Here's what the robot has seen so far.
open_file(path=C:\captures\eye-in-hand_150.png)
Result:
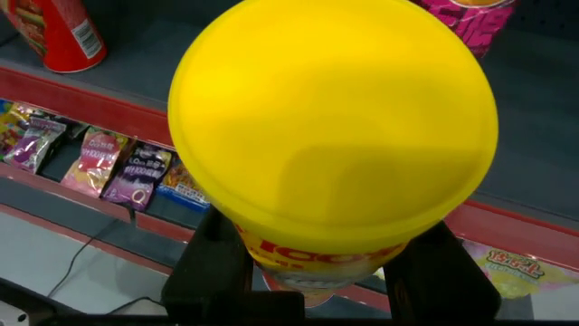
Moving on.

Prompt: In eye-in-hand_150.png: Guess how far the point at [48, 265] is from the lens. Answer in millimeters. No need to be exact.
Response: 1087 millimeters

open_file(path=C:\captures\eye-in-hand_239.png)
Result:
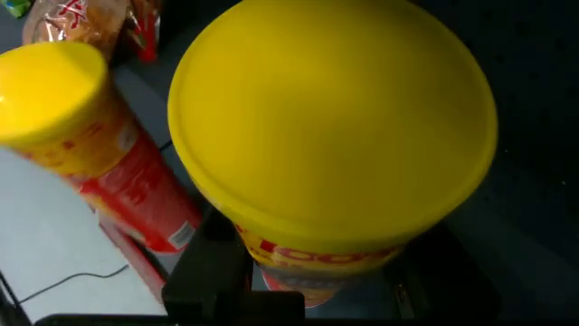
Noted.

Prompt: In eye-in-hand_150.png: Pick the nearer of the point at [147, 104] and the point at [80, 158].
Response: The point at [147, 104]

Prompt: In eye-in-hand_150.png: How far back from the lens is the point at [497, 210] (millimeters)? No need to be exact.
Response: 251 millimeters

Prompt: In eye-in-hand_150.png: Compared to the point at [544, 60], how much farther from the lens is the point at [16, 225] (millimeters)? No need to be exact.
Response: 795 millimeters

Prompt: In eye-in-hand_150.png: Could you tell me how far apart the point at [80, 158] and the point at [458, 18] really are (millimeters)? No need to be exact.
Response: 825 millimeters

